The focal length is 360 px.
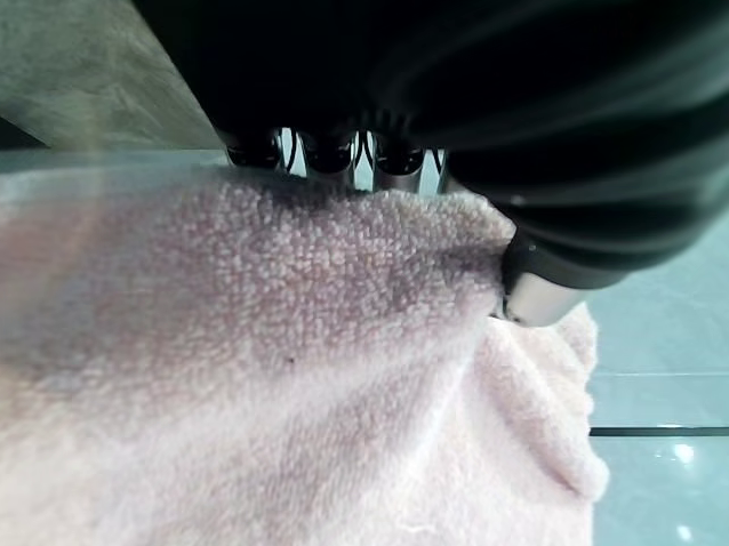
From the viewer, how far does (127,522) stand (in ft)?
0.384

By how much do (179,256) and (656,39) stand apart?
0.129m

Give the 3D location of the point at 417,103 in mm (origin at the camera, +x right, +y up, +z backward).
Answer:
(10, 32, -70)

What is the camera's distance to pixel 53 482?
0.378 ft

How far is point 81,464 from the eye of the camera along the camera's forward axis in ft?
0.375

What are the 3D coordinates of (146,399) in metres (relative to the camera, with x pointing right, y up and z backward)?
(-0.070, -0.041, -0.114)

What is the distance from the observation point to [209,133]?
289mm

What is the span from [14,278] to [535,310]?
176mm

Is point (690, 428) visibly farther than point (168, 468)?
Yes

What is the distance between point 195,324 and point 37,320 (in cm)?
5.5

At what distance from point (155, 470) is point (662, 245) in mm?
152

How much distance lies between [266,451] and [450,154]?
0.387ft

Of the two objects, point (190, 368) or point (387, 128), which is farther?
point (190, 368)

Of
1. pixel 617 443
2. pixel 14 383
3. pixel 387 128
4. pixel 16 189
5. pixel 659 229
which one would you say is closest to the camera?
pixel 659 229

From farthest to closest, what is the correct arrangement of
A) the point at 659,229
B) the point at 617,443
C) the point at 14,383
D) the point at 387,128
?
the point at 617,443, the point at 14,383, the point at 387,128, the point at 659,229

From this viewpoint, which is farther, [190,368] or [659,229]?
[190,368]

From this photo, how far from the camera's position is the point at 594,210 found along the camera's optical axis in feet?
0.202

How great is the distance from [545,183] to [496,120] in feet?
0.046

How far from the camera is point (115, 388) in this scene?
0.372 feet

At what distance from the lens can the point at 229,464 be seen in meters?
0.125

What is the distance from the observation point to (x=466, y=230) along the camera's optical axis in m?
0.123

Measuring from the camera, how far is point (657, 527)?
0.255 m

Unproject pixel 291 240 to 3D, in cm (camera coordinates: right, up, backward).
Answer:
(-2.5, 1.1, -12.5)
